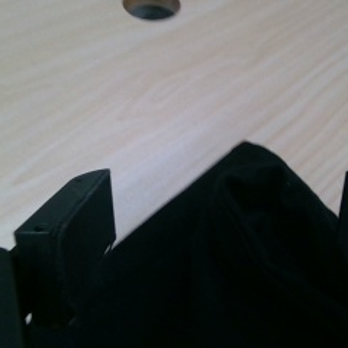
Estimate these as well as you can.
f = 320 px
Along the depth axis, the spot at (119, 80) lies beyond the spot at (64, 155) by 33 millimeters.
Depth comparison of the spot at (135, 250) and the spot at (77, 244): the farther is the spot at (135, 250).
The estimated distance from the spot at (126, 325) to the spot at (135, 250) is 37 millimeters.
